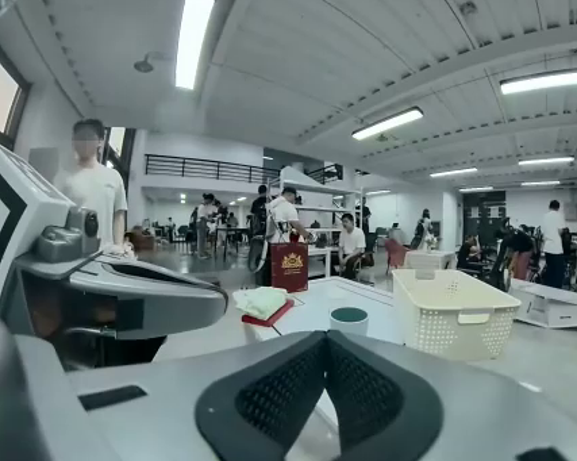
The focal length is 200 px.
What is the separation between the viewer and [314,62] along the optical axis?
1.939 metres

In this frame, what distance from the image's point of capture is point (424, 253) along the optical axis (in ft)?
8.892

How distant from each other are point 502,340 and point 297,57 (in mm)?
2728

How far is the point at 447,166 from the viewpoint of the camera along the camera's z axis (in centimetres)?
415.8

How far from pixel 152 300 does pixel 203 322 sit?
3.9 centimetres

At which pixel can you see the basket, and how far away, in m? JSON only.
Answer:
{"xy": [456, 312], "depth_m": 0.294}

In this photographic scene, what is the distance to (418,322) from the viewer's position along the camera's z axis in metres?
0.331

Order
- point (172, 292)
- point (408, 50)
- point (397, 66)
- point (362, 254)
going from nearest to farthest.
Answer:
point (172, 292), point (408, 50), point (397, 66), point (362, 254)

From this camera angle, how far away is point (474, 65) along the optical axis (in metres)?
1.116

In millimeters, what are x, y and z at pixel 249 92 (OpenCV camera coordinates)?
(-620, -1937, 2623)

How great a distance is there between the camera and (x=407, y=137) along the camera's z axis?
11.171ft

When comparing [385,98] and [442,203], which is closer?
[385,98]

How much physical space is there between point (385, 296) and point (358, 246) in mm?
2522

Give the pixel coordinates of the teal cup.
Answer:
(347,321)

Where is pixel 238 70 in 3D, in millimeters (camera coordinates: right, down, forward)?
(-687, -1928, 2162)

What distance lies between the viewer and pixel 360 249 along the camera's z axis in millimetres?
3169

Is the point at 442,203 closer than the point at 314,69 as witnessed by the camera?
No

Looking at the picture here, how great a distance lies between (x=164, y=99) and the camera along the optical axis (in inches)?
105.97

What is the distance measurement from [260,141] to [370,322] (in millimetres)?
4007
